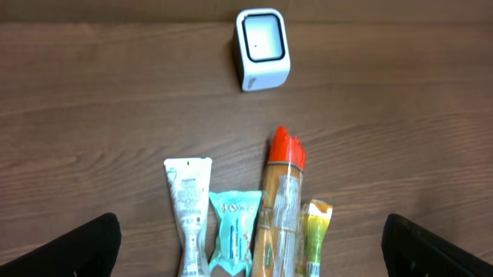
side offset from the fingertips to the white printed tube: 97 millimetres left
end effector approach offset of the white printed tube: 272 millimetres
